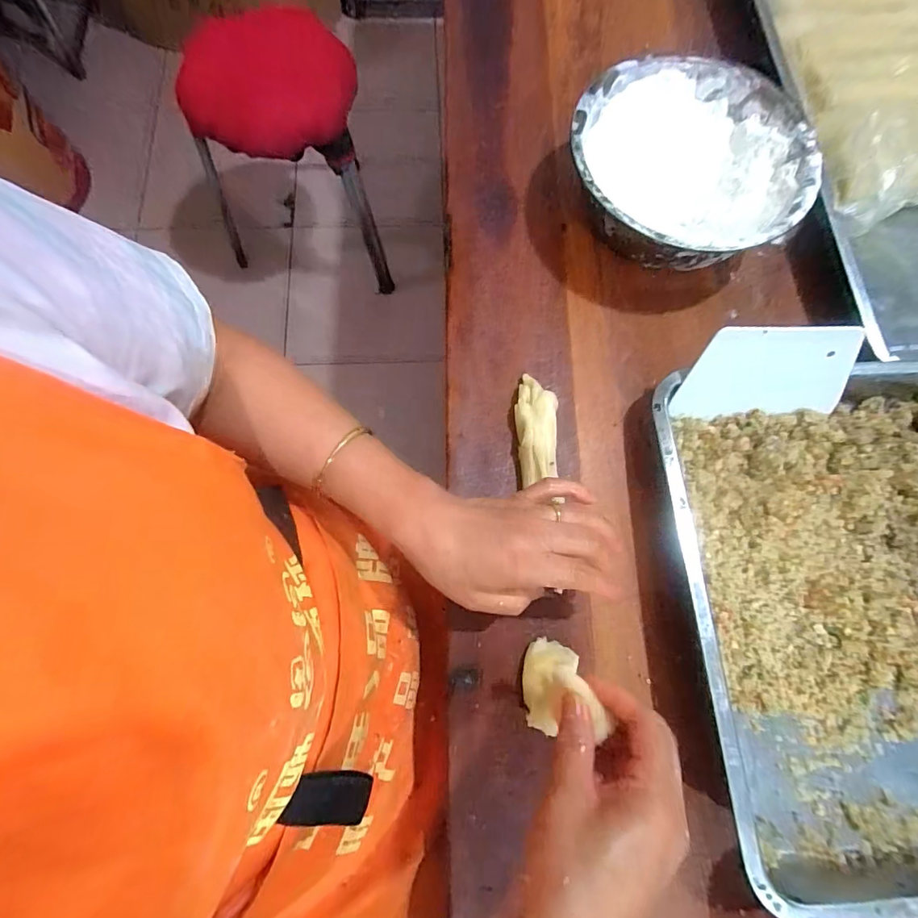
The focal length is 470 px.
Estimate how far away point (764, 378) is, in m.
0.404
